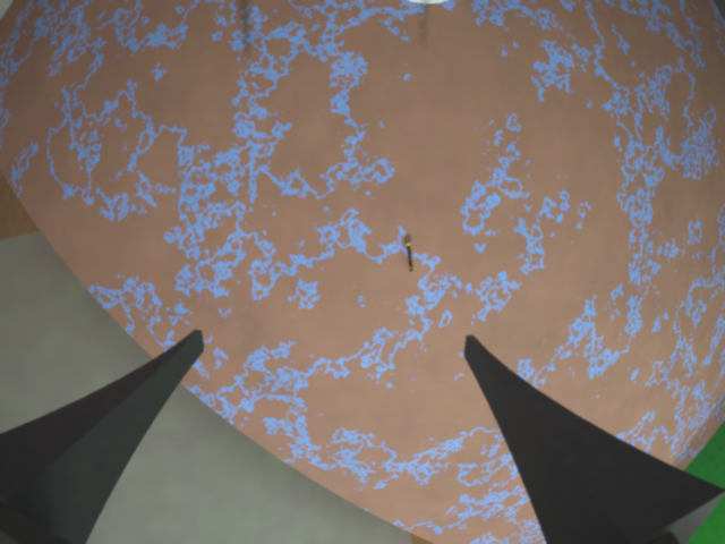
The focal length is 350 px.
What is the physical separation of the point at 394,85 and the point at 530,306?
0.670 ft

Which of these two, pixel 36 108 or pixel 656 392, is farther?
pixel 656 392

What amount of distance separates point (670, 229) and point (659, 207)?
31mm

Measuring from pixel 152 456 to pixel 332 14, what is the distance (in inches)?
25.02

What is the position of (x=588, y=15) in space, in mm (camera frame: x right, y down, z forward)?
(205, -232, 213)

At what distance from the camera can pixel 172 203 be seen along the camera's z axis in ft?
0.763

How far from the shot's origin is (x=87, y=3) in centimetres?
18.0

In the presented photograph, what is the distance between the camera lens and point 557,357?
11.30 inches

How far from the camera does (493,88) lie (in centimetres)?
22.9

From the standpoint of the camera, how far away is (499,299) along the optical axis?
26.8cm

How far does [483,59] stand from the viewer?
0.223 m

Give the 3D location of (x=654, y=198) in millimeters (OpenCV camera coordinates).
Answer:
(285, -71, 258)

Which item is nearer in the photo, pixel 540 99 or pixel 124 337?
pixel 540 99

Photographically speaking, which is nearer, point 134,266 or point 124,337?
point 134,266

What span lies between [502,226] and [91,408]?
267mm

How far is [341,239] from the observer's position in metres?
0.248

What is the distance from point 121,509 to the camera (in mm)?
333

